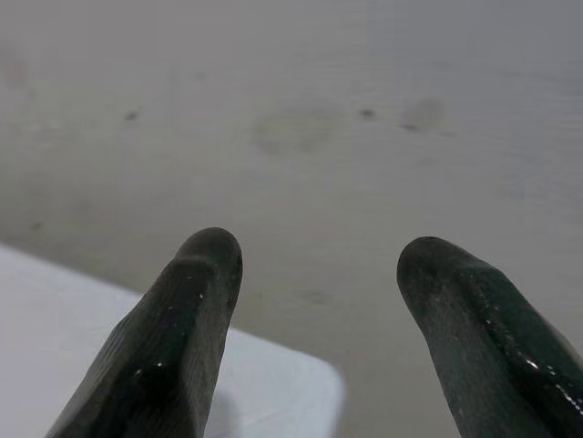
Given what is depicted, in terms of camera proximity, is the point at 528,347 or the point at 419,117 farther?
the point at 419,117

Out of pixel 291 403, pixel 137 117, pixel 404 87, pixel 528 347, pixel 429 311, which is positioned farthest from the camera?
pixel 137 117

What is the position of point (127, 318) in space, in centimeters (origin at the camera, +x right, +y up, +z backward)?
(-3.0, -1.8, -6.6)

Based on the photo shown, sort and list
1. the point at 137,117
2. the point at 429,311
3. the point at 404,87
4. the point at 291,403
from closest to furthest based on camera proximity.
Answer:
the point at 429,311, the point at 291,403, the point at 404,87, the point at 137,117

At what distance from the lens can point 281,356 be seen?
228mm

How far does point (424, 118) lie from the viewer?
0.287m

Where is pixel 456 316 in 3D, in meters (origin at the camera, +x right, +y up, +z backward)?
(0.031, -0.019, -0.072)

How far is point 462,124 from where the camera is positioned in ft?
0.919

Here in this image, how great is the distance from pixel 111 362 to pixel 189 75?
1.086 ft

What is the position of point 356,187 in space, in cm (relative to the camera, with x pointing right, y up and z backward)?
(5.3, 2.7, -33.0)

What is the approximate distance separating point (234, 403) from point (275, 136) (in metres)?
0.221

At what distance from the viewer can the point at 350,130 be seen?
310 millimetres

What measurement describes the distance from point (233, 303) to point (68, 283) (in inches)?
9.88

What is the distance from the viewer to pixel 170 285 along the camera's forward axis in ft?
0.226

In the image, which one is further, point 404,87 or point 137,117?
point 137,117

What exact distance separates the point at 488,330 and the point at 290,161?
290 millimetres

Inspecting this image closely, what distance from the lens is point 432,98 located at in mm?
279

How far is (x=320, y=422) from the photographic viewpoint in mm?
191

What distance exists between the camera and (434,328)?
85mm

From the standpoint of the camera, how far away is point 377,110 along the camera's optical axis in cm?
29.6

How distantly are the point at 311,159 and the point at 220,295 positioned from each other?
26.5 centimetres

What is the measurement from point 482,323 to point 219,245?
0.058 m

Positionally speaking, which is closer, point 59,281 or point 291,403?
point 291,403
